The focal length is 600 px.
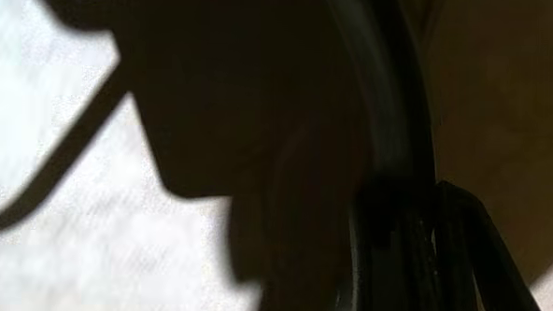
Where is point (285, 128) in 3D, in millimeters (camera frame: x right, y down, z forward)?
(3, -6, 143)

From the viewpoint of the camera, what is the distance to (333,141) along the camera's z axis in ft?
0.476

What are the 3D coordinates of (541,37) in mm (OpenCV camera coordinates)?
(59, -27, 129)

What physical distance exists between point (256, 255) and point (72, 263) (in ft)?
0.161

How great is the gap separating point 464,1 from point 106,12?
2.83 inches

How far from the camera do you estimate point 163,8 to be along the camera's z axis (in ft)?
0.416

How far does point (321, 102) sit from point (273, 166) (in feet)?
0.072

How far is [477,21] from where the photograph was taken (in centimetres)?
12.8

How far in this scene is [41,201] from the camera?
15.8 cm

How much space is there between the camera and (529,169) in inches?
5.99

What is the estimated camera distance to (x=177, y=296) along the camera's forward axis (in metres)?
0.179

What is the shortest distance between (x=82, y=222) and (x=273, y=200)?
1.92 inches

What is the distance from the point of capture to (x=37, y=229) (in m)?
0.164

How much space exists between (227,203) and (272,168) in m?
0.016

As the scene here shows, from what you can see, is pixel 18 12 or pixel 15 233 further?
pixel 15 233

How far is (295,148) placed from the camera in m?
0.147

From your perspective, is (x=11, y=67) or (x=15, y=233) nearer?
(x=11, y=67)

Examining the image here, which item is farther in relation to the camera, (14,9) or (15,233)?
(15,233)

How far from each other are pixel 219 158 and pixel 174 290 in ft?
0.165

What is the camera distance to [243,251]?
168mm

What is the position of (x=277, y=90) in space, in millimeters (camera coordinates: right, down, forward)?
(1, -14, 137)
